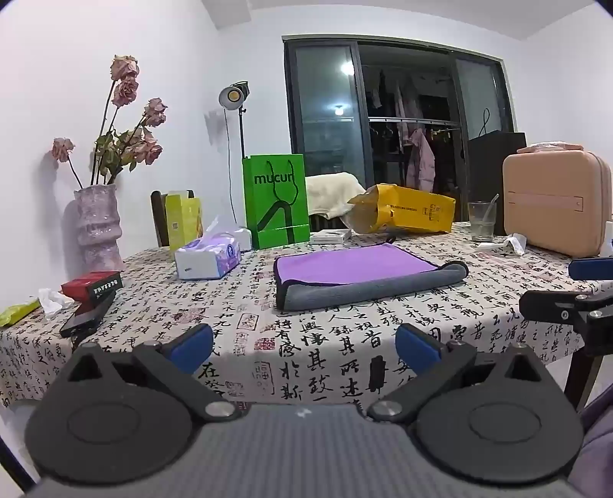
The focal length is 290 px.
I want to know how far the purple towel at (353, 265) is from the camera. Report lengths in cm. It's roughly 55.7 centimeters from the lens.
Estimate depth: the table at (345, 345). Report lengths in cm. It's roughly 28.5 centimeters from the lens.
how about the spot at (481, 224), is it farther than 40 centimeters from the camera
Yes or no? Yes
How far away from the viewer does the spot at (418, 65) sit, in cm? That's 269.6 centimeters.
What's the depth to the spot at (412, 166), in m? Estimated at 3.243 meters.
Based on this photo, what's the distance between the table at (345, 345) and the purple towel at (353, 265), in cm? Straight line: 28.7 centimeters.
